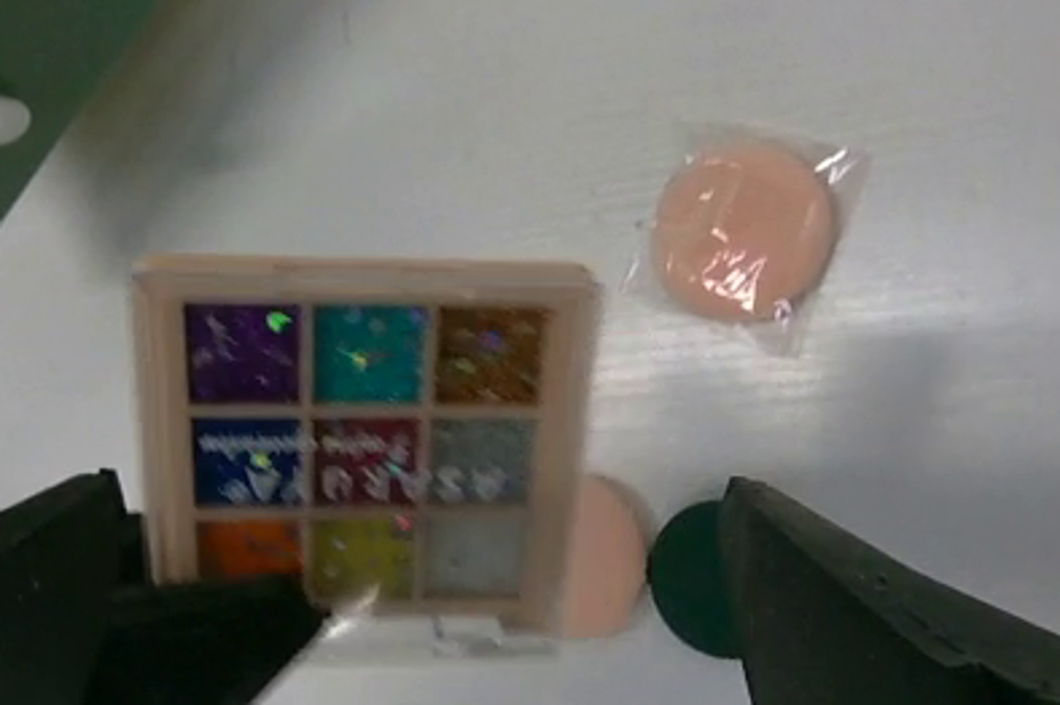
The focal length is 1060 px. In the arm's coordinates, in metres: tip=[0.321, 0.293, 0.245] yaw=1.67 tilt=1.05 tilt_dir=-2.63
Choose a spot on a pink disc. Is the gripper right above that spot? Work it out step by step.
Pink disc: pixel (746, 232)
Spot straight below the gripper: (537, 494)
Gap right in the image ≈ -0.027 m, after correcting for the viewing angle (in raw pixels, the point is right of the landing spot)
Gap up in the image ≈ 0.073 m
Image right, in the arm's axes = (cos(yaw), sin(yaw)) = (cos(1.67), sin(1.67)) = (-0.099, 0.995)
Image up, in the arm's axes = (-sin(yaw), cos(yaw)) = (-0.995, -0.099)
Move = gap right × image right + gap up × image up = -0.027 × (-0.099, 0.995) + 0.073 × (-0.995, -0.099) = (-0.070, -0.034) m
Target = tip + move = (0.321, 0.293) + (-0.070, -0.034) = (0.251, 0.259) m
Distance to move = √((-0.070)² + (-0.034)²) = 0.078 m
Lined up (within 0.02 m)? 0.078 ≥ 0.02, so no
